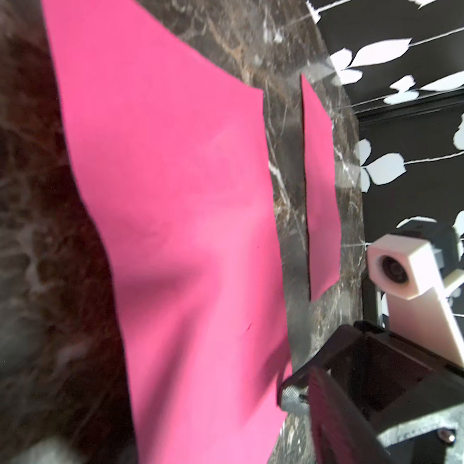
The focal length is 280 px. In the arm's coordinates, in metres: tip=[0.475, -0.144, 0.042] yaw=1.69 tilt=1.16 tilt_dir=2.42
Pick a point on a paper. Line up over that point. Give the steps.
Paper: at (317, 124)
Spot straight below the gripper: (188, 372)
Gap right in the picture ~ 0.220 m
Gap up in the picture ~ 0.200 m
Picture right, in the arm's axes = (cos(yaw), sin(yaw)) = (cos(1.69), sin(1.69)) = (-0.119, 0.993)
Picture up, in the arm's axes = (-sin(yaw), cos(yaw)) = (-0.993, -0.119)
Move = gap right * picture right + gap up * picture up = 0.220 * (-0.119, 0.993) + 0.200 * (-0.993, -0.119) = (-0.225, 0.195) m
New position = tip + move = (0.475, -0.144) + (-0.225, 0.195) = (0.250, 0.051) m
Distance to move = sqrt((-0.225)**2 + 0.195**2) = 0.298 m
Lined up already (within 0.02 m)? 0.298 >= 0.02, so no
